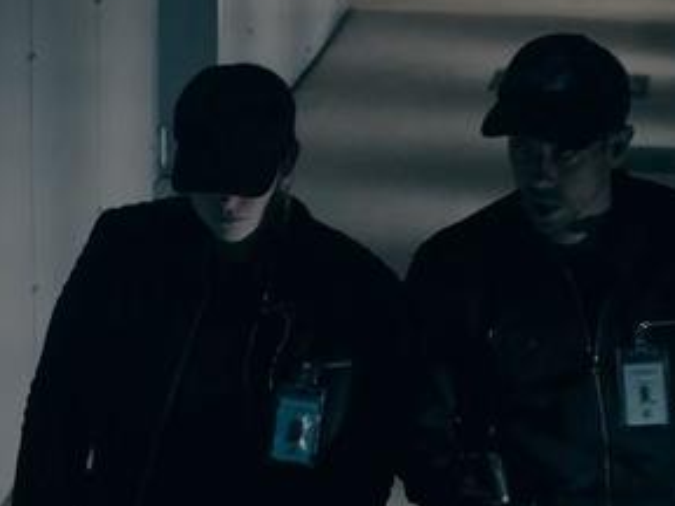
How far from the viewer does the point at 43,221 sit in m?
8.70

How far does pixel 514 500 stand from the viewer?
16.4 ft

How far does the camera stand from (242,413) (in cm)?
476

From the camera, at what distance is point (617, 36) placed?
1770 centimetres

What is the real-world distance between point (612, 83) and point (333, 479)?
0.80 meters

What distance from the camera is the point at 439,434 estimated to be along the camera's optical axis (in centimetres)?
495

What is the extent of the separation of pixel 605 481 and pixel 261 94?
0.89 meters

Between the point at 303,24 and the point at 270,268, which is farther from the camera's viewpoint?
the point at 303,24

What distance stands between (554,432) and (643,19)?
1351cm

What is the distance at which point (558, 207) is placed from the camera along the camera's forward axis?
4.86m

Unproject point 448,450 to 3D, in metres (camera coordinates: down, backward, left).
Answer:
(0.33, -4.96, -0.19)

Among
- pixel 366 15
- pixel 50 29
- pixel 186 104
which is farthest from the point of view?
pixel 366 15

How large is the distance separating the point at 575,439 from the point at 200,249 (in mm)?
713

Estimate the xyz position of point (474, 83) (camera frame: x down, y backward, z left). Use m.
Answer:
(-0.93, -16.12, -0.75)

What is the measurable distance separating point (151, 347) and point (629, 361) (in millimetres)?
793

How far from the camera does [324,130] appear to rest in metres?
14.8

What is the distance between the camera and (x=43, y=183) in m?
8.66

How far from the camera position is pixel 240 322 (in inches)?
188

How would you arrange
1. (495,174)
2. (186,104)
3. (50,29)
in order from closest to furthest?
(186,104)
(50,29)
(495,174)

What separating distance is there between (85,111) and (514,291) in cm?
451

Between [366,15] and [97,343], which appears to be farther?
[366,15]

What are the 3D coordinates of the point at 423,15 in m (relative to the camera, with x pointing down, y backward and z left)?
(-1.48, -18.36, -0.53)

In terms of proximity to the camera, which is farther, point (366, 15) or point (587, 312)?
point (366, 15)
